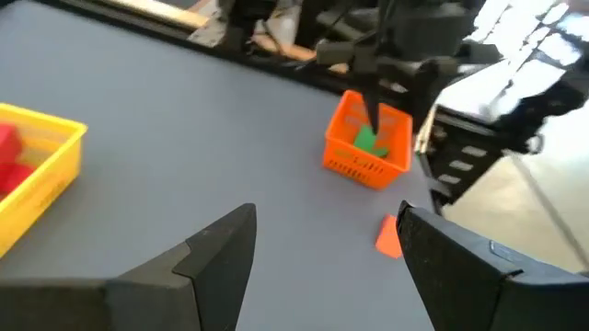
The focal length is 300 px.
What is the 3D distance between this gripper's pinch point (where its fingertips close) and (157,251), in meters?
0.230

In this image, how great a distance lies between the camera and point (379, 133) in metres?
0.506

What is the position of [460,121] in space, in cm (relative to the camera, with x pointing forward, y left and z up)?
(64.2, -35.5, 10.0)

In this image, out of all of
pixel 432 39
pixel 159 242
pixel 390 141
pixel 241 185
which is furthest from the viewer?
pixel 390 141

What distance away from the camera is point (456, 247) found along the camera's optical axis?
0.070 m

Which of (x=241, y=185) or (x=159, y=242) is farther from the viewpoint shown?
(x=241, y=185)

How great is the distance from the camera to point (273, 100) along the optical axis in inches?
20.53

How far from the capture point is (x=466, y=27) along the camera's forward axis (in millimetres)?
239

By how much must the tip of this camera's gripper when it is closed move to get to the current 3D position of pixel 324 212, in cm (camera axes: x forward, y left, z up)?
(26.0, -2.4, -3.6)

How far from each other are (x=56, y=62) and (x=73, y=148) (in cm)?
25.9

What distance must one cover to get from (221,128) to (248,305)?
0.253m

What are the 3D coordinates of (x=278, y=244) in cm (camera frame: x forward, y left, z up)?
(32.0, 2.0, -8.2)

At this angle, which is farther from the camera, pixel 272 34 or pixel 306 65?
pixel 272 34

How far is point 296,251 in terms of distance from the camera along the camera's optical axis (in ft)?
1.050

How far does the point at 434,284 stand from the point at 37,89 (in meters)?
0.503

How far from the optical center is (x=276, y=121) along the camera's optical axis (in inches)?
18.81

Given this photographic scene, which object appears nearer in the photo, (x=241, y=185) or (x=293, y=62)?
(x=241, y=185)

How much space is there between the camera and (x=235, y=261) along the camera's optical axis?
8.6cm

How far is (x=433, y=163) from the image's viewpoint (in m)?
0.671

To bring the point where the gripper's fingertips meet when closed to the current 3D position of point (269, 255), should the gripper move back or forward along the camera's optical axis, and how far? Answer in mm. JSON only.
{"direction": "forward", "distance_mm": 199}

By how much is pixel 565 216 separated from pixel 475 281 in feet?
8.678

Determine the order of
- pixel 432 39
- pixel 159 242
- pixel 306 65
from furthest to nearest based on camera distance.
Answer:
pixel 306 65, pixel 159 242, pixel 432 39

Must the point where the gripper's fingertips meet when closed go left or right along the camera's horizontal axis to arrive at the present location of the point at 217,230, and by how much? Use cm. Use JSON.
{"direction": "left", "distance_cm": 3.2}

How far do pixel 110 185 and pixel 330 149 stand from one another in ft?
0.858

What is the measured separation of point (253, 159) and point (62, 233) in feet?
0.712

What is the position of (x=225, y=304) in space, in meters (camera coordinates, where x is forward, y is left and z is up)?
(0.079, 0.019, -0.037)

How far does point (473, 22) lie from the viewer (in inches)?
9.41
